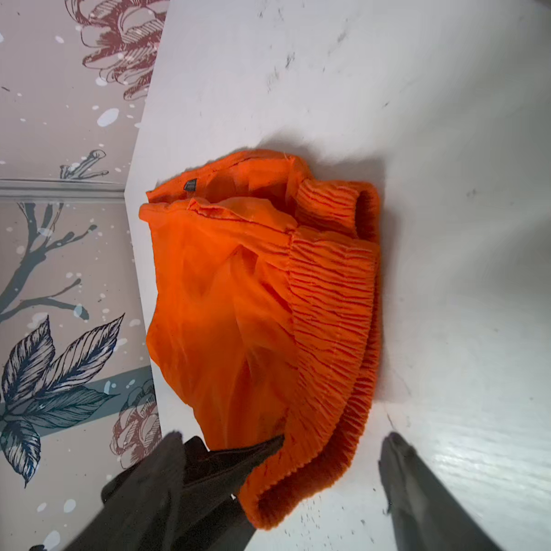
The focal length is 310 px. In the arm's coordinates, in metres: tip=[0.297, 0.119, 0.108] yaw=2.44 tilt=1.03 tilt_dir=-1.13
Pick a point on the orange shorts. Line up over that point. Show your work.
Orange shorts: pixel (264, 339)
Spot straight below the gripper: (447, 371)
Error right in the image ≈ -0.119 m
Error up in the image ≈ -0.011 m (as if seen from straight overhead; perspective puts the point's pixel above the landing spot)
Image right, in the arm's axes = (cos(yaw), sin(yaw)) = (cos(2.44), sin(2.44)) = (-0.764, 0.645)
Image up, in the arm's axes = (-sin(yaw), cos(yaw)) = (-0.645, -0.764)
Move = error right * image right + error up * image up = -0.119 * (-0.764, 0.645) + (-0.011) * (-0.645, -0.764) = (0.098, -0.068) m
New position = tip + move = (0.297, 0.119) + (0.098, -0.068) = (0.395, 0.051) m
Length of the move = sqrt(0.098^2 + (-0.068)^2) = 0.119 m
Already lined up (within 0.02 m)? 0.119 >= 0.02, so no
